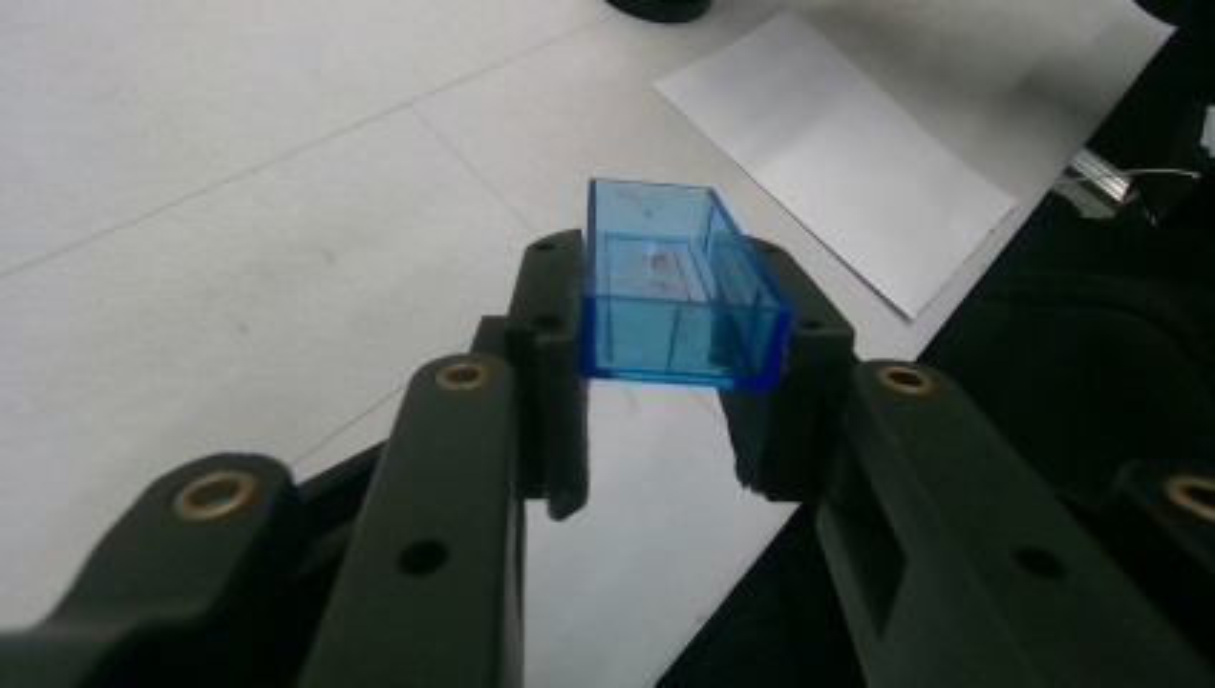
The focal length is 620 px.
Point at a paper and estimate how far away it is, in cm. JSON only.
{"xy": [901, 207], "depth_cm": 27.2}
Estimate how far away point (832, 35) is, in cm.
32.1
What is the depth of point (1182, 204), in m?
0.44
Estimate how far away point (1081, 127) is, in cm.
34.0
